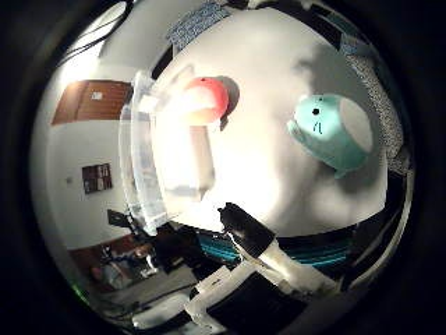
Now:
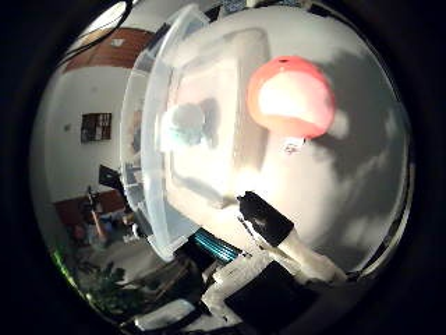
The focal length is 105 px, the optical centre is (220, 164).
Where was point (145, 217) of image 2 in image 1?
[143, 218]
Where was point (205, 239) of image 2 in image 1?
[209, 245]
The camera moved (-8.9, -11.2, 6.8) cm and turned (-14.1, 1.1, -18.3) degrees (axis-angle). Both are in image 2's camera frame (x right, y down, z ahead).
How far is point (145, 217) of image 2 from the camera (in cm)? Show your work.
Match in image 1: (143, 218)
Lens distortion: too large to triangulate
Estimated depth ≈ 21.1 cm
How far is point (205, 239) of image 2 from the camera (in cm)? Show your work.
Match in image 1: (209, 245)
Lens distortion: too large to triangulate
Estimated depth ≈ 40.9 cm
